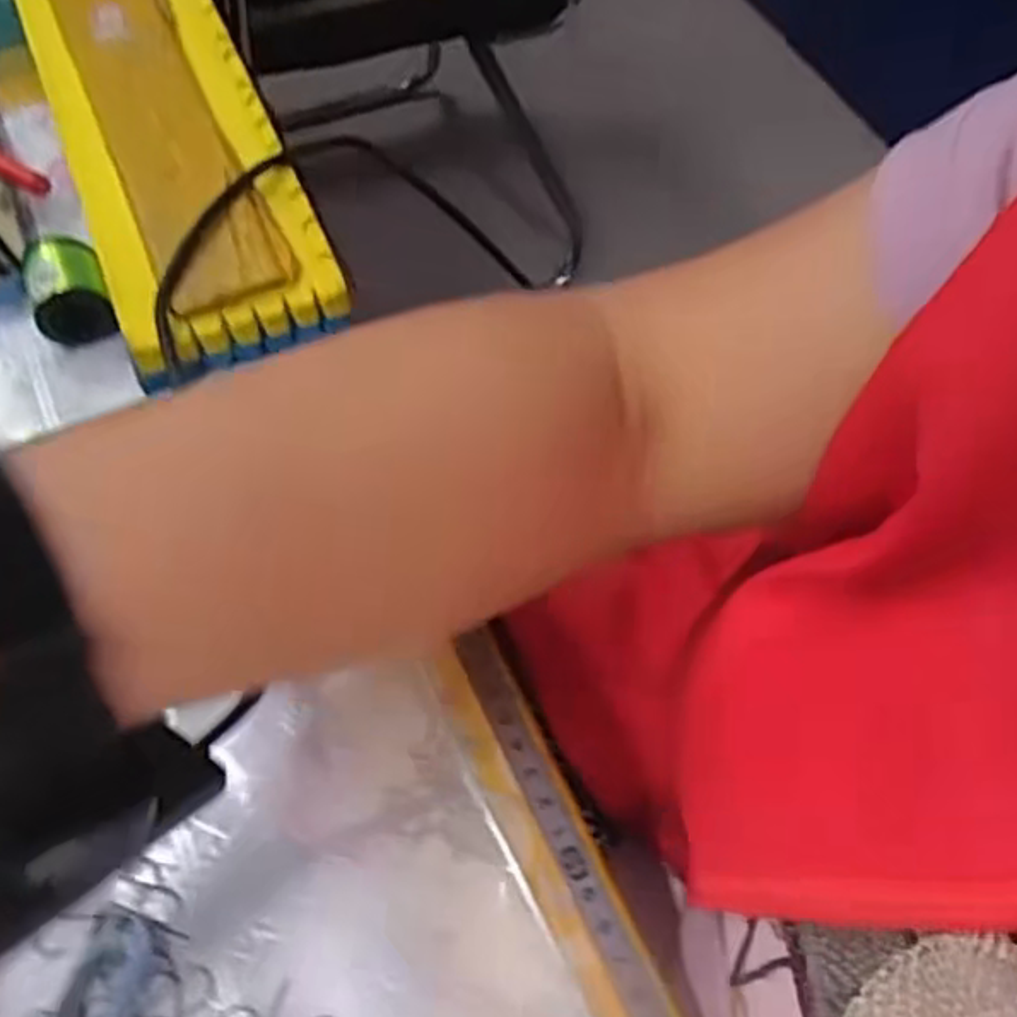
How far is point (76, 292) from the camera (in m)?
0.364
